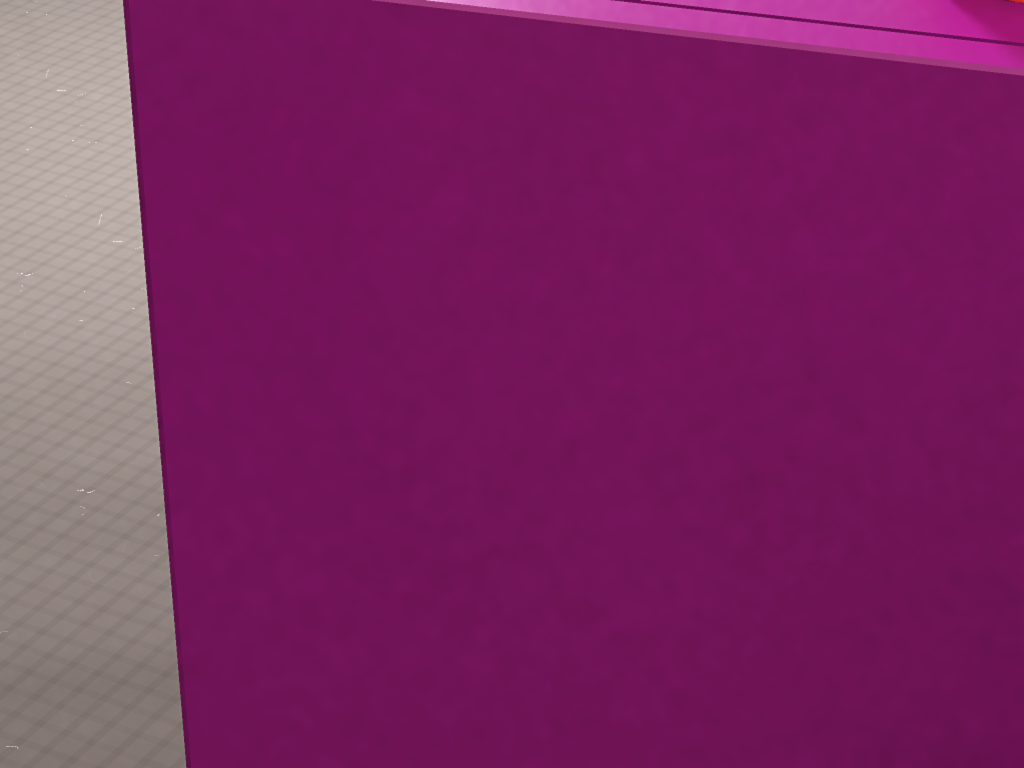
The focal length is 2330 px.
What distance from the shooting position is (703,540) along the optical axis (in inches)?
20.78

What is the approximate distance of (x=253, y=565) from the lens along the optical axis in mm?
572

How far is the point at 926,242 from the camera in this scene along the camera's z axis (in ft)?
1.56

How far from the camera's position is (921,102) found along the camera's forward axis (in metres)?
0.46

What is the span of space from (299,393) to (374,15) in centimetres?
9.8

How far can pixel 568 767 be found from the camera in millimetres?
572

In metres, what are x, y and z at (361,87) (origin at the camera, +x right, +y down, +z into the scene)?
(-0.032, -0.064, 0.500)

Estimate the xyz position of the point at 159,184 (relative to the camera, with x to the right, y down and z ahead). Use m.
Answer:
(-0.080, -0.045, 0.527)

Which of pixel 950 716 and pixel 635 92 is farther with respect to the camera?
pixel 950 716

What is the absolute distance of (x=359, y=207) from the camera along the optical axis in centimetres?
51.4

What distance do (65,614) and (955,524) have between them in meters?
0.72

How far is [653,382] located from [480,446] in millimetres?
47

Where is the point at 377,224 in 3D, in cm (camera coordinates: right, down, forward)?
(-3.0, -3.5, 51.5)

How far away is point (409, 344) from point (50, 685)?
2.036 ft

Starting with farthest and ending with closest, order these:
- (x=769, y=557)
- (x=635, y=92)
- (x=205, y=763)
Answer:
(x=205, y=763) → (x=769, y=557) → (x=635, y=92)

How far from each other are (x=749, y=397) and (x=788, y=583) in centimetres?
4.8

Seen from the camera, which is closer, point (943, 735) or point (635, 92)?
point (635, 92)

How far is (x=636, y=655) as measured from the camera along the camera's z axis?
0.55 metres

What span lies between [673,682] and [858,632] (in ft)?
0.16

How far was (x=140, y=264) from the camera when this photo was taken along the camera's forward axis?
1.48 m

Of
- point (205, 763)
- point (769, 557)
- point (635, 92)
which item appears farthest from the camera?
point (205, 763)

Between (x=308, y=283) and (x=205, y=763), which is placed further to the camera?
(x=205, y=763)

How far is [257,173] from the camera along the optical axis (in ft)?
1.70
